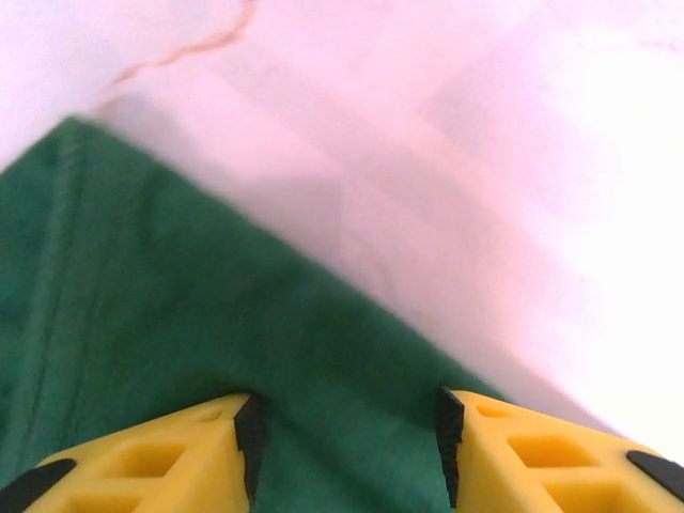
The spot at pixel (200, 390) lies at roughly 8.1 centimetres from the camera.
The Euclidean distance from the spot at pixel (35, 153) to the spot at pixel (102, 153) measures 1.2 centimetres.
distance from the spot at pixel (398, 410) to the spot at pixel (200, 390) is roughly 3.9 centimetres
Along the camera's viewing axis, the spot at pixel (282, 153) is 9.1 centimetres out.
